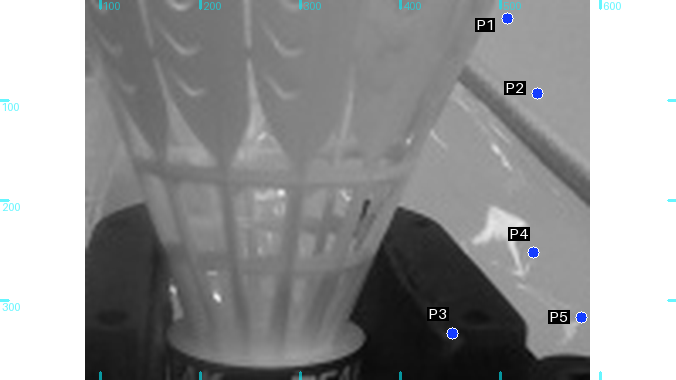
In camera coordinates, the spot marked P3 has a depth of 3 inches.
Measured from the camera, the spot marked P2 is 17 inches away.
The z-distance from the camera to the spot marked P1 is 18 inches.
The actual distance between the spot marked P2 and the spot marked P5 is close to 5 inches.
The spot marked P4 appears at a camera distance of 15 inches.
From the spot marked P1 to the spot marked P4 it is 6 inches.
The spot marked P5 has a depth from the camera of 15 inches.
